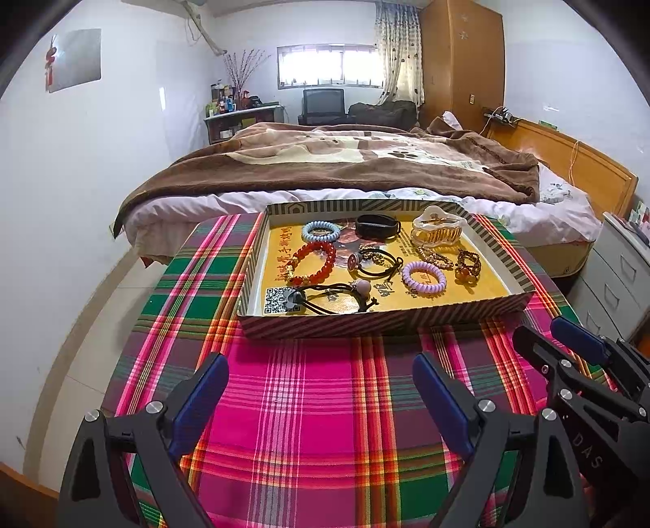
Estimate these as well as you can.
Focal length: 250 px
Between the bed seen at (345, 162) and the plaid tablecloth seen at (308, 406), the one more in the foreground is the plaid tablecloth.
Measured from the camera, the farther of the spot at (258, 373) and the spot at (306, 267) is the spot at (306, 267).
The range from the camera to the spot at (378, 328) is 0.218 m.
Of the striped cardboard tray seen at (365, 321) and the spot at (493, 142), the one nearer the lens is the striped cardboard tray seen at (365, 321).
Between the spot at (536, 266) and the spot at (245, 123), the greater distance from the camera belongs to the spot at (245, 123).
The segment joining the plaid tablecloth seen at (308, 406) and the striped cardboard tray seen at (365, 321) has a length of 0.084 m.
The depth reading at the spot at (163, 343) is 0.216 m.
